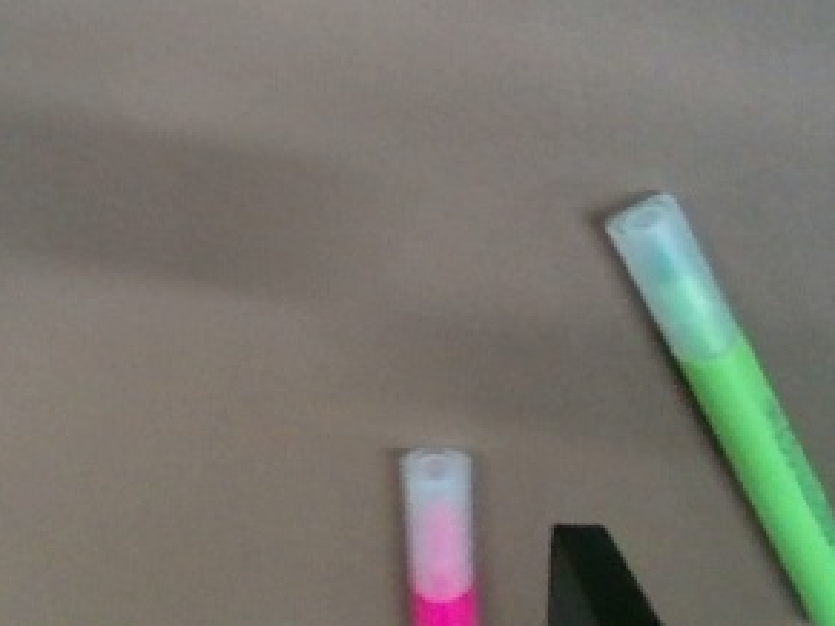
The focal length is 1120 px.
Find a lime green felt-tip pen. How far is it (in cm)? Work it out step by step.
Position in the image: (649, 234)
Opposite edges: (724, 446), (785, 415)
Size in pixels = √((785 − 724)² + (446 − 415)²) = 68 px
Actual size ≈ 1.6 cm
Distance from the camera = focal length × actual size ÷ size in pixels = 1120 × 1.6 ÷ 68 = 26.4 cm
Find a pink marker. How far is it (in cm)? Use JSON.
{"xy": [440, 532], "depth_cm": 27.8}
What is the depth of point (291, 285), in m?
0.261
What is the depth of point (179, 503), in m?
0.286
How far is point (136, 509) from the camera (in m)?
0.288
